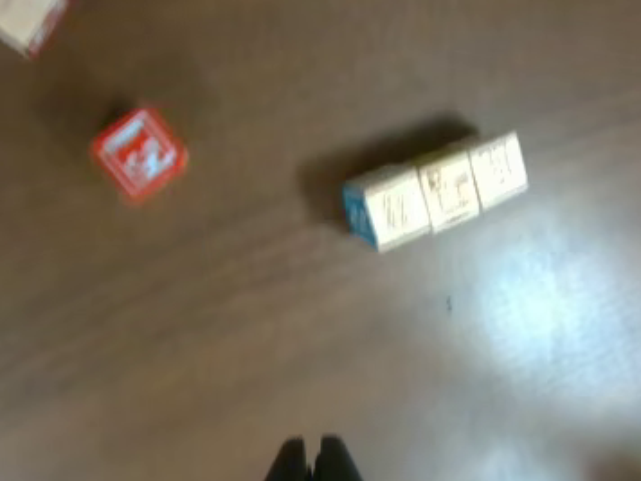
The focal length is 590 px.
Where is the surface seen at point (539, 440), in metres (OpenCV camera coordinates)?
(0.149, 0.136, 0.392)

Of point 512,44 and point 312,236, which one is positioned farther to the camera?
point 512,44

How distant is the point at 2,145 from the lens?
257mm

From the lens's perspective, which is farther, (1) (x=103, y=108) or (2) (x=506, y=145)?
(2) (x=506, y=145)

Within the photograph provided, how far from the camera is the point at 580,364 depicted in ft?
1.288

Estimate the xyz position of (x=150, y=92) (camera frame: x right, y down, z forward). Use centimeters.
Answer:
(-7.9, -6.8, 27.3)

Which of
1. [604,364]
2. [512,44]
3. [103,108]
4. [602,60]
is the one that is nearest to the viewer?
[103,108]

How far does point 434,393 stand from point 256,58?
22.0cm

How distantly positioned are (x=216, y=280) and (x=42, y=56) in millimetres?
129

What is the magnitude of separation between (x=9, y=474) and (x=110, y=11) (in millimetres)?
225

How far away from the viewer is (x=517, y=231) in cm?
35.6

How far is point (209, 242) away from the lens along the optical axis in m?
0.294

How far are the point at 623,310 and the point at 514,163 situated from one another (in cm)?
16.4

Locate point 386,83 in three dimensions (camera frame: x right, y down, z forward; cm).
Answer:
(3.5, -8.2, 31.1)

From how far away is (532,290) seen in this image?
1.206 feet

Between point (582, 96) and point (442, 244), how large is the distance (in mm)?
126

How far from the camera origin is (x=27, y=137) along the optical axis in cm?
25.9

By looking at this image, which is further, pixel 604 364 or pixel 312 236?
pixel 604 364

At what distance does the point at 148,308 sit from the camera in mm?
290

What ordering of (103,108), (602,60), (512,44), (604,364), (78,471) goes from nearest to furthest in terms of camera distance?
(103,108) → (78,471) → (512,44) → (602,60) → (604,364)

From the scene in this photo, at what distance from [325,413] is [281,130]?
0.160 meters

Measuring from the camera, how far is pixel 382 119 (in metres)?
0.314

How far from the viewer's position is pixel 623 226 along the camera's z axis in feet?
1.259
